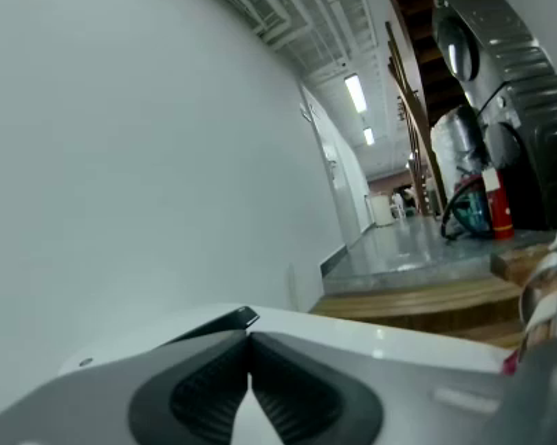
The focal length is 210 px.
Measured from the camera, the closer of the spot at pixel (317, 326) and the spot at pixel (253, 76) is the spot at pixel (317, 326).
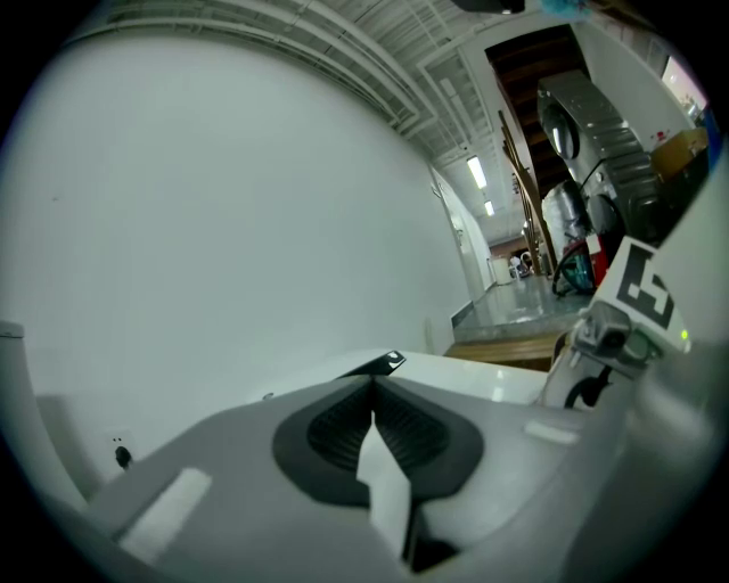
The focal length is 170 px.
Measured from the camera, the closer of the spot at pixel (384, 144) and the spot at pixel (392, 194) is the spot at pixel (392, 194).
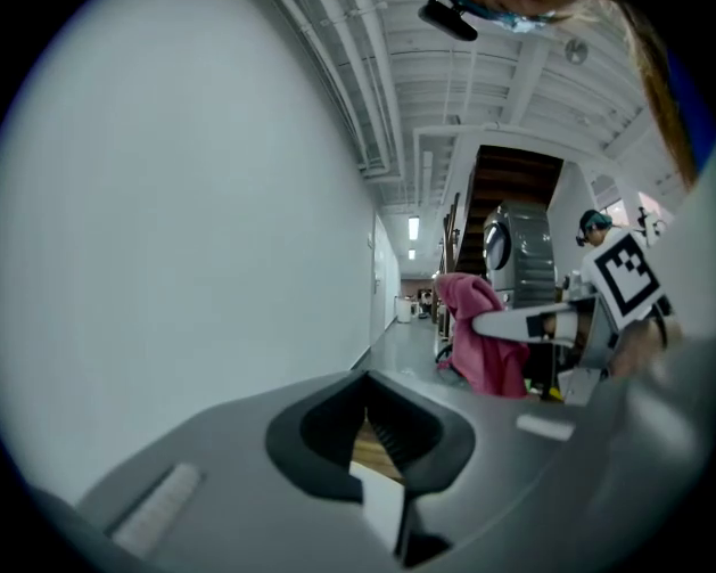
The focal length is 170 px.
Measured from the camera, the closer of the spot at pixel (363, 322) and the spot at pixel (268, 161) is the spot at pixel (268, 161).
